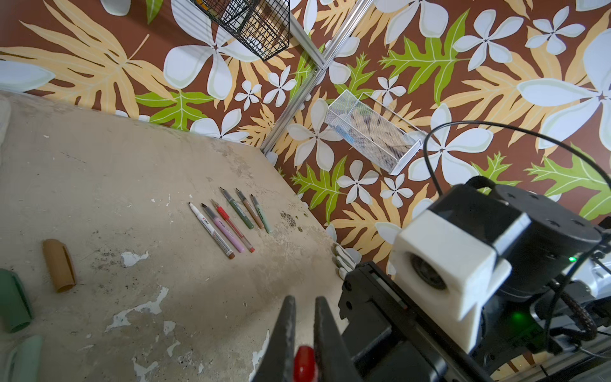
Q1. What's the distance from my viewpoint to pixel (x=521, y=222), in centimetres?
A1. I'd say 8.3 cm.

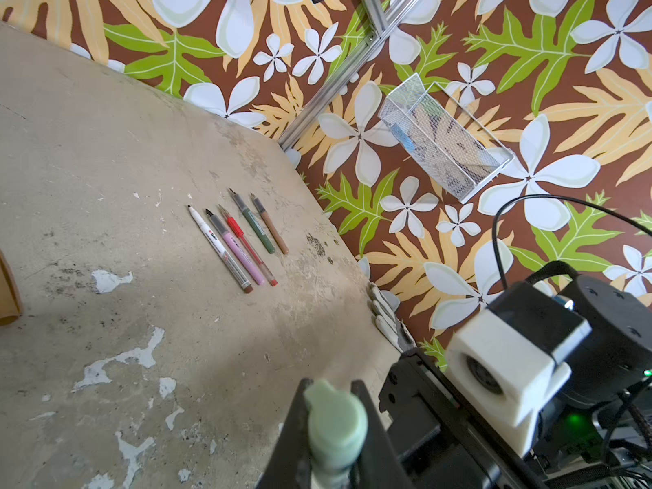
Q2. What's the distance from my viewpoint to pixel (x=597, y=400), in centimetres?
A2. I'd say 16.2 cm.

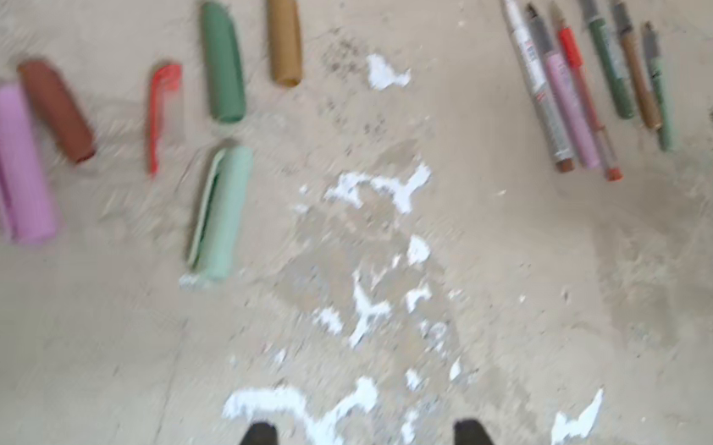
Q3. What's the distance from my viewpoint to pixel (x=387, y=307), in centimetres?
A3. I'd say 28.9 cm.

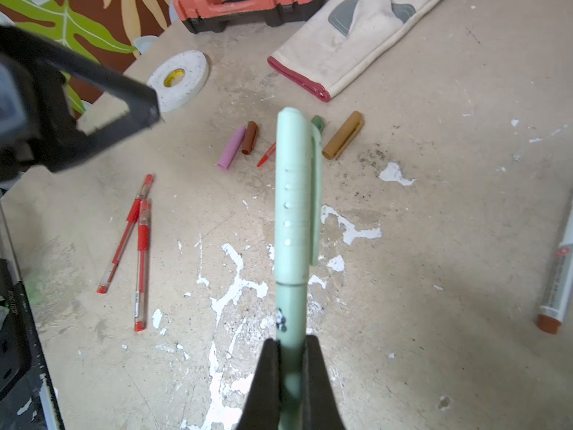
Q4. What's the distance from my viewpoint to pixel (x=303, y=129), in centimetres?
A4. I'd say 8.6 cm.

